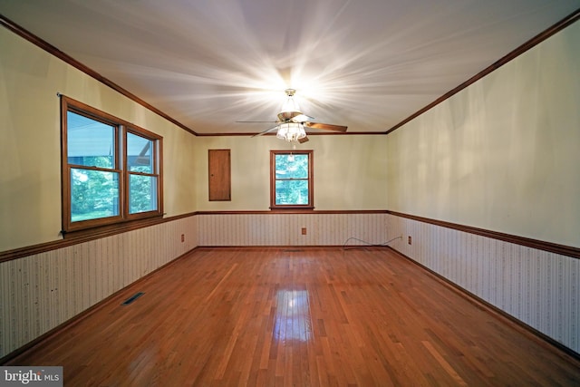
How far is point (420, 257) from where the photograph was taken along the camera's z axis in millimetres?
4125

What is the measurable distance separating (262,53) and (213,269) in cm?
321

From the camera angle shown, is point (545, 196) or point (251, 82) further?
point (251, 82)

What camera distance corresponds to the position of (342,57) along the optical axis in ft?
7.88

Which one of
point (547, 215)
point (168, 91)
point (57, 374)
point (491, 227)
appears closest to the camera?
point (57, 374)

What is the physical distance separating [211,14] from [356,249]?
4.68 meters

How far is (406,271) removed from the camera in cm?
392

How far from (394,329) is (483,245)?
141 cm

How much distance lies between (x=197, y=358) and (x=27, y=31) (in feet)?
9.44

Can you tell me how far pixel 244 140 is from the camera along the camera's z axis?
18.0ft

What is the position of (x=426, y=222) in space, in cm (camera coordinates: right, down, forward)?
(211, 45, 393)

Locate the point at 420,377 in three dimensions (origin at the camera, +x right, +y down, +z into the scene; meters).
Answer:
(0.88, 1.24, 1.71)

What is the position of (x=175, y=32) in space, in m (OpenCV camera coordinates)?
(-0.90, -1.27, 2.00)

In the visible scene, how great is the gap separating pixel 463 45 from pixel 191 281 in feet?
13.4

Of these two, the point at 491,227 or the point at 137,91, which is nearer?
the point at 491,227

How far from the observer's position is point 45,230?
86.8 inches

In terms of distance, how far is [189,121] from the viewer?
463 centimetres

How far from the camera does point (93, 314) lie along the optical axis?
8.60 ft

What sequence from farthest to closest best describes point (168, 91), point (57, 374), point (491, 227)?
point (168, 91) > point (491, 227) > point (57, 374)

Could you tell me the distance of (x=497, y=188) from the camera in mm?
2574

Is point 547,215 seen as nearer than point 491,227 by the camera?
Yes

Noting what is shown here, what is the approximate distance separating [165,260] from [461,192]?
4.45m

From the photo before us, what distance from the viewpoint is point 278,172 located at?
5.55m
